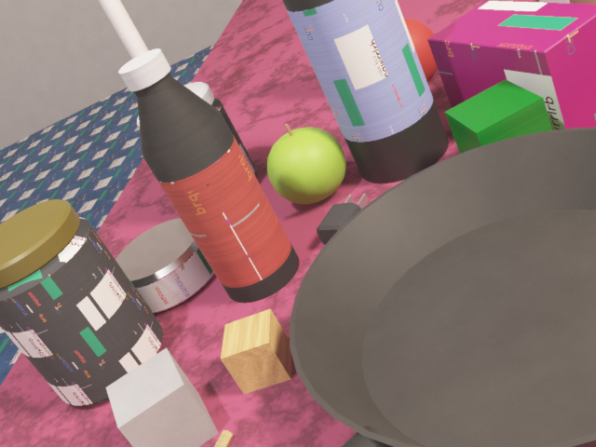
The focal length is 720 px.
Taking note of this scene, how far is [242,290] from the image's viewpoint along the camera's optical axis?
1.681 feet

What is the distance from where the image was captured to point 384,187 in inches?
22.42

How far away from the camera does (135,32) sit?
0.75 m

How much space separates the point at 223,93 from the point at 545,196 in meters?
0.56

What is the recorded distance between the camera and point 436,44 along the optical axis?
57.0cm

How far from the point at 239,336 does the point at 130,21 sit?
0.43 m

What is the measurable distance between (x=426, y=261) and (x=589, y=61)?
178 mm

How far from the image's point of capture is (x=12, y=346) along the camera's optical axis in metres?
2.03

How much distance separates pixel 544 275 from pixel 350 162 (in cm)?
25.1

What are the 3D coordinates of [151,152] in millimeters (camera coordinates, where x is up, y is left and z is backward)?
(46, 94, -462)

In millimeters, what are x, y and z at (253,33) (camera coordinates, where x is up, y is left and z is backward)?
(292, 68, -1109)

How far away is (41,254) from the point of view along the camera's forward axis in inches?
17.33

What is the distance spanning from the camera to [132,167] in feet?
9.21

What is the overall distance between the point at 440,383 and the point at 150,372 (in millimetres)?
167

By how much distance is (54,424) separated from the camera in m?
0.50

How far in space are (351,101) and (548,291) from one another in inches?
8.33

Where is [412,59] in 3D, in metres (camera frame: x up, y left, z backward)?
(0.121, -0.084, -0.535)

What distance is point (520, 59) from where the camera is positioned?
49.6 centimetres
